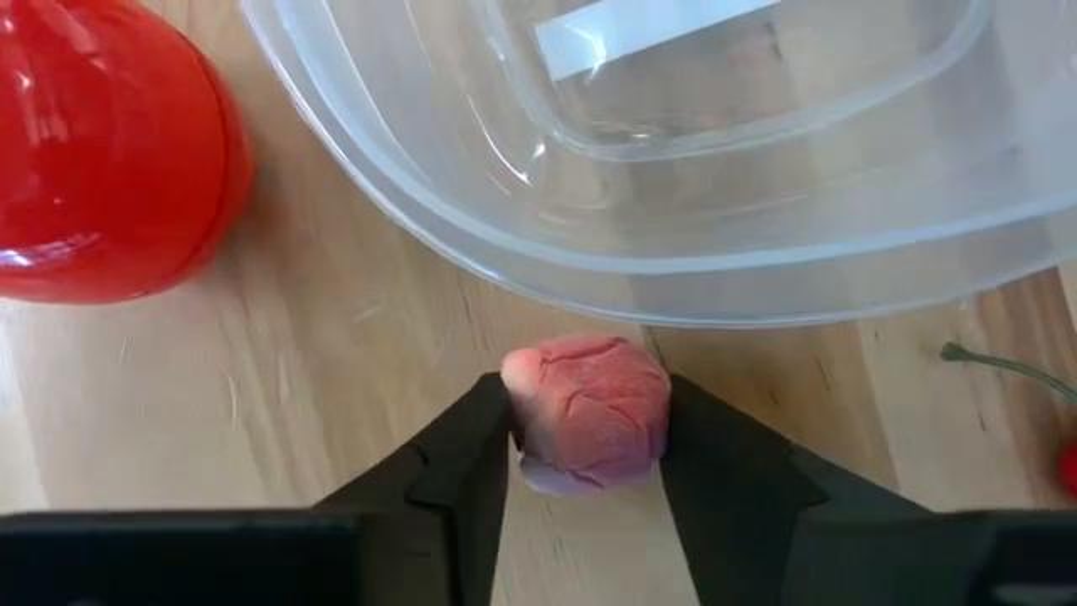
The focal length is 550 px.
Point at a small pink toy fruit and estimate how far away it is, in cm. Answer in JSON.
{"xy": [588, 409], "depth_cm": 9.2}
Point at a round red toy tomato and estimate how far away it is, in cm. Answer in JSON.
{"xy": [101, 154], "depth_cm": 8.3}
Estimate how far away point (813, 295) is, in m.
0.112
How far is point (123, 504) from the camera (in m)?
0.114
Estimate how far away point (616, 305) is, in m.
0.112
